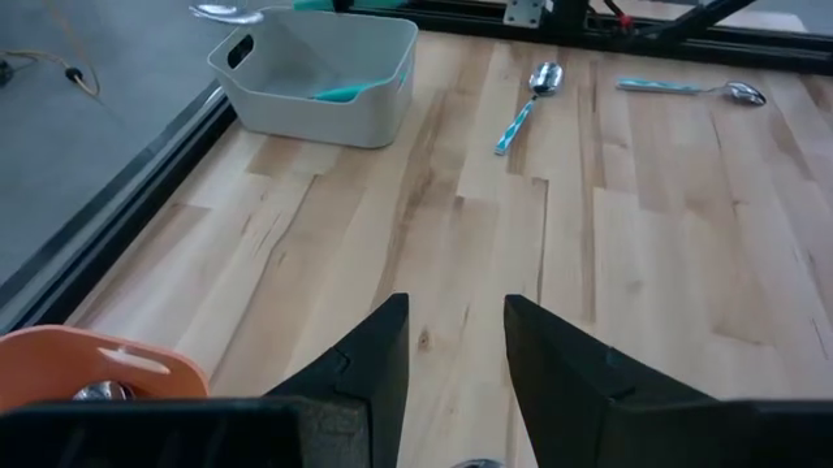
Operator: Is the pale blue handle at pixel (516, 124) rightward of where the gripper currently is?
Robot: yep
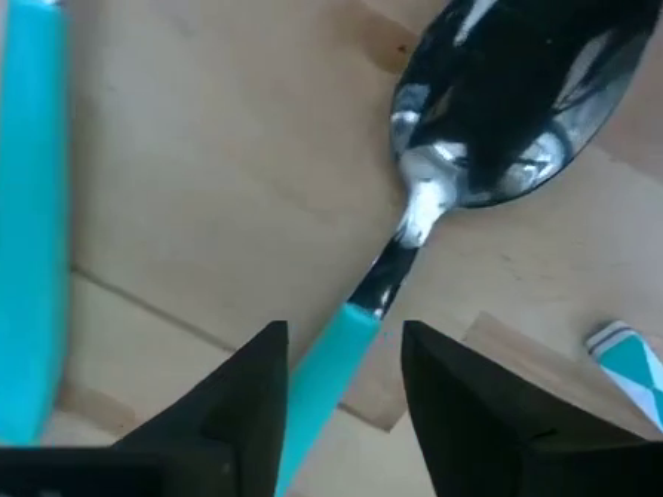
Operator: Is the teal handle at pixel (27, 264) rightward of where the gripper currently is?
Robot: nope
